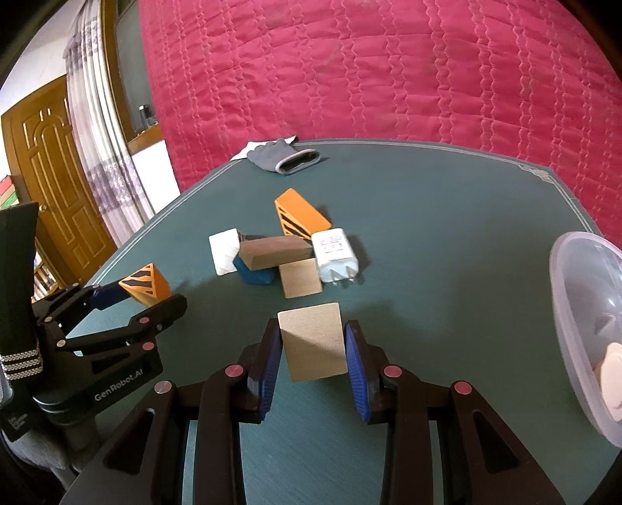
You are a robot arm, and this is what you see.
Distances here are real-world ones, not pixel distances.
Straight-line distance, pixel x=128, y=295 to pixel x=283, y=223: seventeen centimetres.
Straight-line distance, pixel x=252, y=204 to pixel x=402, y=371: thirty centimetres.
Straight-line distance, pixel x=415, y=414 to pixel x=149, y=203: two hundred fifteen centimetres.
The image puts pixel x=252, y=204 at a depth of thirty-two centimetres.
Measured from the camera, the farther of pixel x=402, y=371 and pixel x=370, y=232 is pixel x=370, y=232.
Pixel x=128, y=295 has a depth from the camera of seventeen centimetres.
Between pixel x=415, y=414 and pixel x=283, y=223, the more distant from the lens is pixel x=283, y=223.
